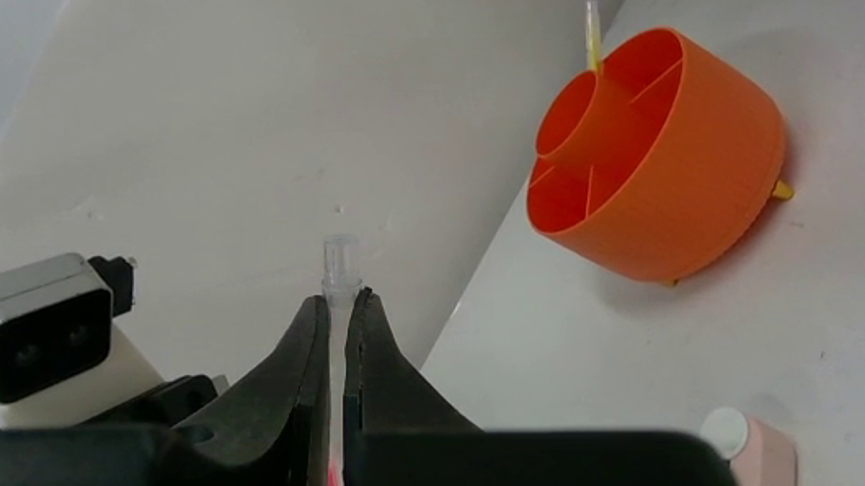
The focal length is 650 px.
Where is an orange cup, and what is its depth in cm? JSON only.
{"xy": [658, 147], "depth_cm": 33.9}
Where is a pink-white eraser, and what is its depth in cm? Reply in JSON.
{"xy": [761, 452], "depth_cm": 28.2}
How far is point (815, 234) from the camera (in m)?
0.34
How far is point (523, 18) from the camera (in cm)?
74.2
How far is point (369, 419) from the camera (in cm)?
7.7
